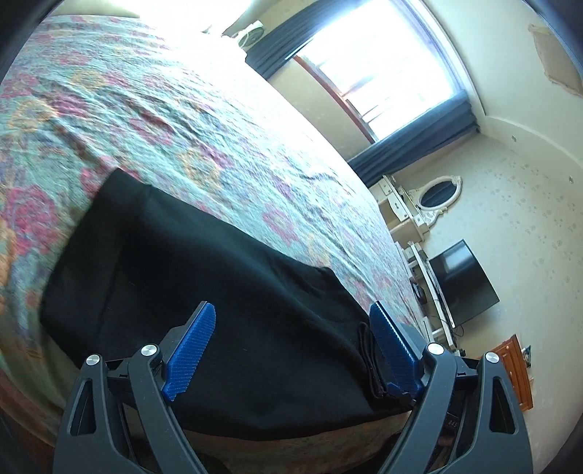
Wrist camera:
true distance pixel (111, 144) to pixel (326, 146):
1.28 meters.
nearer the camera, pixel (250, 113) or pixel (111, 144):
Pixel (111, 144).
straight-line distance pixel (250, 113) to pixel (399, 271):
0.94 meters.
greater camera distance (pixel (393, 209), pixel (399, 271)):
Pixel (393, 209).
